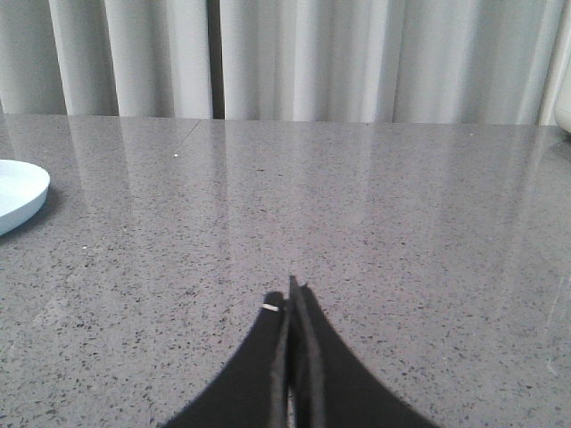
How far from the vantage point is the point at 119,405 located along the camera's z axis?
0.20 meters

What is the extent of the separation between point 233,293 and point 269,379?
0.21 meters

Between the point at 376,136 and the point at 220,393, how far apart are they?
0.61 metres

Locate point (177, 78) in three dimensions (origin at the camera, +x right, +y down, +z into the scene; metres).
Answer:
(-0.172, -0.205, 0.720)

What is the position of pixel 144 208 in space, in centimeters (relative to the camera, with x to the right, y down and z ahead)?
(-12.5, 0.4, 39.6)

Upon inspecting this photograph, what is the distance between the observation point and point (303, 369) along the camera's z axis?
0.08 m

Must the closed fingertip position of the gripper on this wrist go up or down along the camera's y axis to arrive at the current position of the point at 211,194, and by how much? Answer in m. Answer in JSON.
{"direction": "up", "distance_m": 0.041}

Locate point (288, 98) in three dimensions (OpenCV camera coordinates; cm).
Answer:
(1.0, -17.0, 71.2)

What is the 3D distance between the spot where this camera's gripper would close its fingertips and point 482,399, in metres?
0.14

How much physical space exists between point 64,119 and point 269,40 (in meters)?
0.35

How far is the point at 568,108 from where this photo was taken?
1.995 ft

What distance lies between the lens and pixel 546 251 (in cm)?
33.8

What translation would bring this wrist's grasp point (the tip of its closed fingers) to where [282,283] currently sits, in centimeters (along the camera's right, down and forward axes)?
(-0.3, 2.1, 17.4)

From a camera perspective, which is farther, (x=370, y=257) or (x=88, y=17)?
(x=88, y=17)

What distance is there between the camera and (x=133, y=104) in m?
0.73

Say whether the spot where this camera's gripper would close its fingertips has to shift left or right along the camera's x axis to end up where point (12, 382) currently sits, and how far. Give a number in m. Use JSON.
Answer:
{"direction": "left", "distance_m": 0.132}

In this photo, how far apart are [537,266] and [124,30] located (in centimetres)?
64.5

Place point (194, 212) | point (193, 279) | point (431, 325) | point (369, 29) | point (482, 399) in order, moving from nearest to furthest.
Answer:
point (482, 399) → point (431, 325) → point (193, 279) → point (194, 212) → point (369, 29)

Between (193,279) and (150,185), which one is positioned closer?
(193,279)

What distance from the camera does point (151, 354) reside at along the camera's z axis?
0.753 feet

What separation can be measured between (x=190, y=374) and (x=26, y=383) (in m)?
0.08

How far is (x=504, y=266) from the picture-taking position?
1.042ft

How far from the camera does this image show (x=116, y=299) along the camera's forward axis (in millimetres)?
272

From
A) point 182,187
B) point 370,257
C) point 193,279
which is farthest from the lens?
point 182,187

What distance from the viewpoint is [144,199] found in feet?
1.36

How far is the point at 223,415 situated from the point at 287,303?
1.66 inches

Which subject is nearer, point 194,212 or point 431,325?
point 431,325
